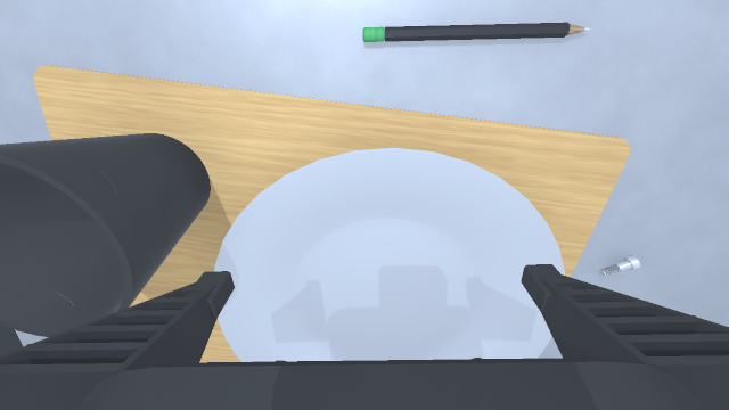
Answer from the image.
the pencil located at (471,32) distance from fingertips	14.2 cm.
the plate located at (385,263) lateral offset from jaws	1.1 cm to the right.
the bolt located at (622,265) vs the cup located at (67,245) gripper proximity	The cup.
